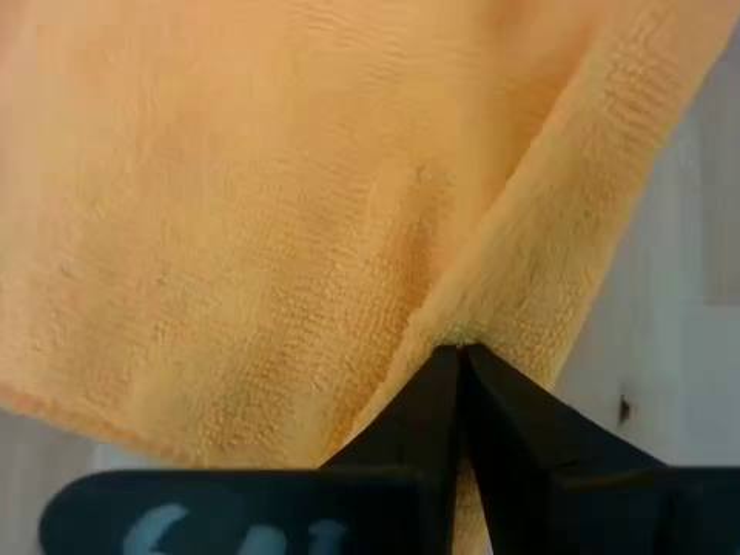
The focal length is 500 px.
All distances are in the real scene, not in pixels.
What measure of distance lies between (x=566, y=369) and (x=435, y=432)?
0.180 ft

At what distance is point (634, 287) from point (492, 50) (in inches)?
2.64

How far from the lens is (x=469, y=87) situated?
123 millimetres

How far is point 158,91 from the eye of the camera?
0.137 metres

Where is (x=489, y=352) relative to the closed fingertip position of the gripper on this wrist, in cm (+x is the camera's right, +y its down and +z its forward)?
(0.5, -0.5, -0.8)

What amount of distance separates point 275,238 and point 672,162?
3.79 inches

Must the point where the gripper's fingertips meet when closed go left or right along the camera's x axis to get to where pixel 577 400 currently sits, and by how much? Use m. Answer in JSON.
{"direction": "right", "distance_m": 0.026}

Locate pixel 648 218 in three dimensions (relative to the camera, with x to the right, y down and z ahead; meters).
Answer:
(0.064, -0.014, 0.109)

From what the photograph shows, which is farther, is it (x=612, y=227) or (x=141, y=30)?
(x=141, y=30)

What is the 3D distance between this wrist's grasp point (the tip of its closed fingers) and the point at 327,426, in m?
0.034

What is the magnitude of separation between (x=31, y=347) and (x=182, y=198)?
0.052 meters

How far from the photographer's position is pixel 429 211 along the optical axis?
0.120 meters

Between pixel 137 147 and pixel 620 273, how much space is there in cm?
12.5

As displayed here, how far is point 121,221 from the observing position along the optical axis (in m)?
0.134

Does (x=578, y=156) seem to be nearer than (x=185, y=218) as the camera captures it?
Yes

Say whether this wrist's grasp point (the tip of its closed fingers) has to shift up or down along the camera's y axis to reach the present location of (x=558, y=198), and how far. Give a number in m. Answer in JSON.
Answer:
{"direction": "up", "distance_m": 0.038}

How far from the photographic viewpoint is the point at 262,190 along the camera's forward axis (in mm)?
130

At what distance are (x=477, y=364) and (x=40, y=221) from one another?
11.7 cm

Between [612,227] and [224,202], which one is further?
[224,202]

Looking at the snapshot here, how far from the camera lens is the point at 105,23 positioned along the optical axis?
140 millimetres

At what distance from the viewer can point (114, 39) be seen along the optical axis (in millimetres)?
140

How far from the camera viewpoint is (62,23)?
0.461ft

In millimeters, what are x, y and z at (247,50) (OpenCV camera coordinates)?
(-32, -60, 134)

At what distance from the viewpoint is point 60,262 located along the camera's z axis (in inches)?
5.24

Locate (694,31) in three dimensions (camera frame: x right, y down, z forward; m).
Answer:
(0.071, -0.054, 0.104)
